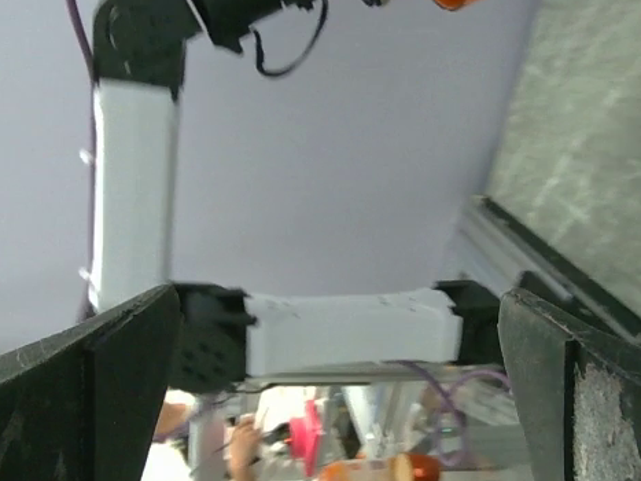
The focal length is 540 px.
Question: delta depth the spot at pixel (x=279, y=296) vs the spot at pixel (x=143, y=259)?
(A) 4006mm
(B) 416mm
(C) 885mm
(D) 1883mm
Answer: (B)

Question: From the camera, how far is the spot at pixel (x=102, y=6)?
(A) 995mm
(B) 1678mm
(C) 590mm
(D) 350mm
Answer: (D)

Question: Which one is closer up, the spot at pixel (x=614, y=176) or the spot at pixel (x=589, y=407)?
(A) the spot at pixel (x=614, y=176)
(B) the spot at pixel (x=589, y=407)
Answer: (B)

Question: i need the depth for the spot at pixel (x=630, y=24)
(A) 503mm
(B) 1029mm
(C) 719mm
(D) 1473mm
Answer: (A)

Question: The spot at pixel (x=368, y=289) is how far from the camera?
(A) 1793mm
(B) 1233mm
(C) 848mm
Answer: (C)

